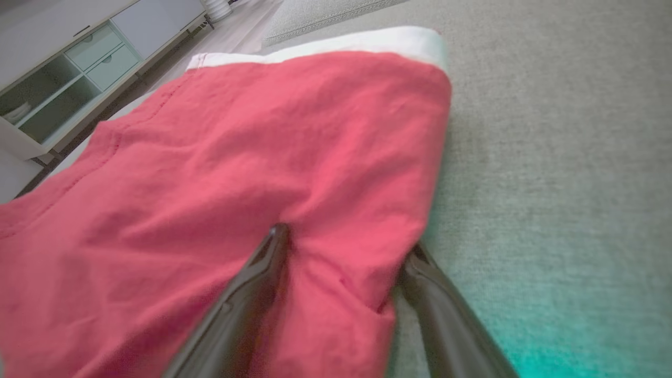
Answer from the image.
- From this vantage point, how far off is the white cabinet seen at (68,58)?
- 153.1 cm
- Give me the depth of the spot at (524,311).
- 6.8 cm
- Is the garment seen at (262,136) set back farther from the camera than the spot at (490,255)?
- Yes
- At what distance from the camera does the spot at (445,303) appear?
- 6.6 cm
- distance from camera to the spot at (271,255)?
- 8.6 cm
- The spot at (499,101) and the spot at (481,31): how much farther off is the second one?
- 3.6 cm
